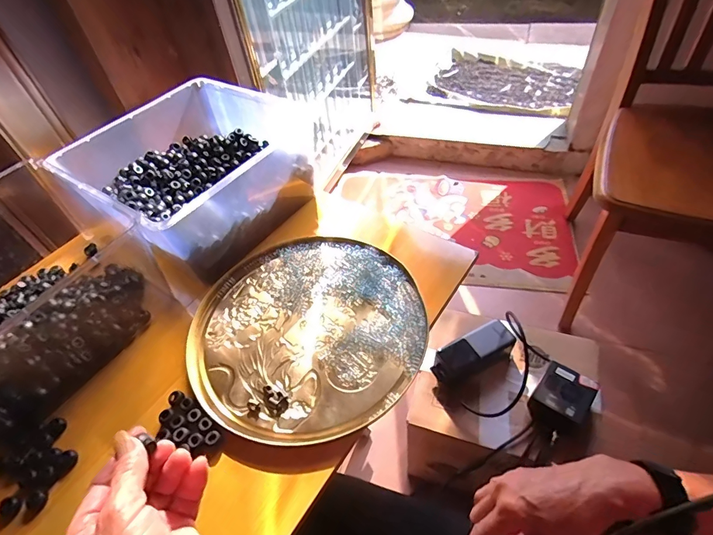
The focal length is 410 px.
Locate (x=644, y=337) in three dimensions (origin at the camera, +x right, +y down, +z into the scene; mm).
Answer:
(799, 195, 1124)

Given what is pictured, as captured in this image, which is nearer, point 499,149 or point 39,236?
point 39,236

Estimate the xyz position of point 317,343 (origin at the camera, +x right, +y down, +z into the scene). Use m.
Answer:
(-0.048, 0.093, 0.501)

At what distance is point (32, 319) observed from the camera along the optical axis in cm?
52.6

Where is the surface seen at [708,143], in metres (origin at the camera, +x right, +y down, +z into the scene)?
(0.742, -0.261, 0.855)

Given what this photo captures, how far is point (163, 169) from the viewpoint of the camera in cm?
68.2

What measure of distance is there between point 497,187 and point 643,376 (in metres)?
0.753

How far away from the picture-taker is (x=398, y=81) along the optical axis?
2.093 metres

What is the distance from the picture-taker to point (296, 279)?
1.861 feet

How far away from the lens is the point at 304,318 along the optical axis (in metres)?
0.526

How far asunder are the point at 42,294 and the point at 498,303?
40.40 inches

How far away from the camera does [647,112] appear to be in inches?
36.42

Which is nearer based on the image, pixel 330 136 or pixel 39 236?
pixel 39 236

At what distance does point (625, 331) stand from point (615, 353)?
0.673 ft

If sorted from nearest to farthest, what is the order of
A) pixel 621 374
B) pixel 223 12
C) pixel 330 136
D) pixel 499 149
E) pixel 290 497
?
pixel 290 497 < pixel 223 12 < pixel 621 374 < pixel 330 136 < pixel 499 149

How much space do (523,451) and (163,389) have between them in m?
0.500

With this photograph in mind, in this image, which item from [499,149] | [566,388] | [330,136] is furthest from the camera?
[499,149]

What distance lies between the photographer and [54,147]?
0.697 metres

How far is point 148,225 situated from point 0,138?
1.320 ft

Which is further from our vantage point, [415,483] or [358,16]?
[358,16]

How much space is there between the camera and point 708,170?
0.858 metres

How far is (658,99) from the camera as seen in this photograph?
93.6cm

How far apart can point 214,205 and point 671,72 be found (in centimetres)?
99.8
